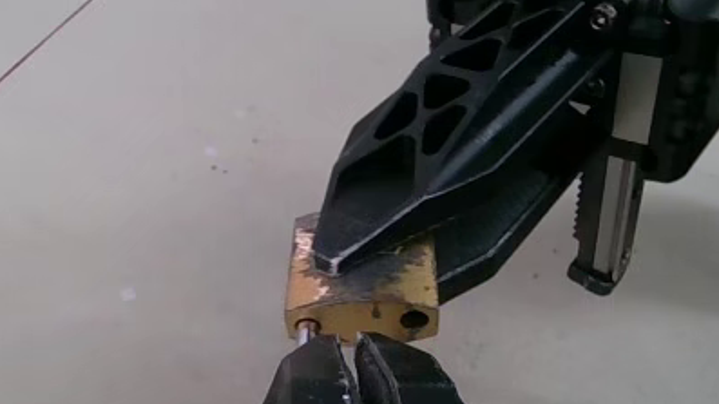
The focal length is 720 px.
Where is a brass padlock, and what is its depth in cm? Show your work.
Location: (355, 292)
Edge pixels: (289, 276), (436, 282)
Size in the image = √((436 - 289)² + (282 - 276)²) = 147 px
Real size ≈ 2.4 cm
Depth = focal length × real size / size in the image = 720 × 2.4 / 147 = 11.8 cm
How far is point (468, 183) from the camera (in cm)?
11.6
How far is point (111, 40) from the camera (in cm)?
33.9
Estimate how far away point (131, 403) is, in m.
0.199
